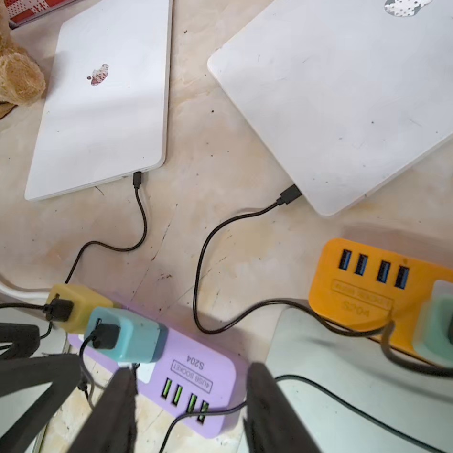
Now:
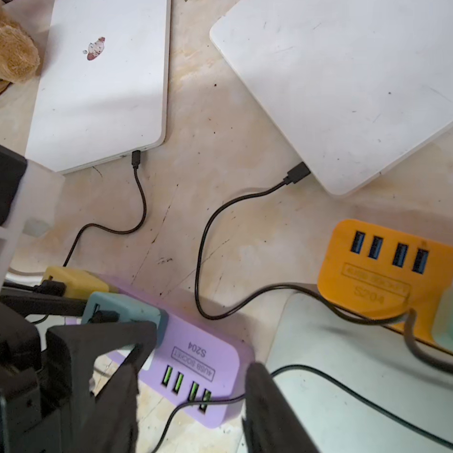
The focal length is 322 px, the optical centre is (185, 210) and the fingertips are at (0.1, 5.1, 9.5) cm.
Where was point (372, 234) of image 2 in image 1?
[357, 252]
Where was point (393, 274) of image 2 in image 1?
[378, 289]
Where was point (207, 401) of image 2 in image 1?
[205, 412]
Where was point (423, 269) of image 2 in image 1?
[404, 285]
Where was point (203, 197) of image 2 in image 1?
[201, 216]
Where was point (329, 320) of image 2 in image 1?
[319, 333]
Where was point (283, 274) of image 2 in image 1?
[276, 290]
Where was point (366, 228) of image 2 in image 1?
[353, 247]
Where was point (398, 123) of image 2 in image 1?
[380, 150]
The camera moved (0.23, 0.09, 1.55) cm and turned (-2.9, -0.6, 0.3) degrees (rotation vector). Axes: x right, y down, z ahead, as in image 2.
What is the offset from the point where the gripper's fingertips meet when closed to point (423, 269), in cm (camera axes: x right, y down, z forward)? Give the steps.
Match in image 1: (404, 285)
Lens distortion: small
Without the rotation = (404, 285) rotated by (2.9, 0.6, -0.3) degrees = (407, 267)
Parallax in x = 407 - 423 = -16 px
Pixels from centre = 407 - 185 = 222 px
Depth = (focal length * move right - pixels from centre * move ahead) / parallax = (322 * 0.23 - 222 * 1.55) / (-16) = (74.06 - 344.1) / (-16) = -270.04 / (-16) = 16.9 cm
Right of the camera ≈ 12.5 cm
Down from the camera ≈ 2.9 cm
Offset = (right, down, depth) - fingertips = (12.5, 2.9, 16.9) - (0.1, 5.1, 9.5) = (12.4, -2.2, 7.4) cm
If I closed now, would that point be between the fingertips? no
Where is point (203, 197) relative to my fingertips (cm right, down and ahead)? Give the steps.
Match in image 1: (201, 216)
Lens distortion: small
Without the rotation = (201, 216) rotated by (2.9, 0.6, -0.3) degrees = (204, 200)
Parallax in y = 200 - 197 = 3 px, too small to triangulate
Depth ≈ 28.9 cm
Right of the camera = (x - centre x) * depth / focal length = (203 - 185) * 28.9 / 322 = 1.6 cm
Down from the camera = (y - centre y) * depth / focal length = (197 - 210) * 28.9 / 322 = -1.2 cm
Offset = (right, down, depth) - fingertips = (1.6, -1.2, 28.9) - (0.1, 5.1, 9.5) = (1.5, -6.3, 19.4) cm
If I closed now, would that point be between the fingertips? no
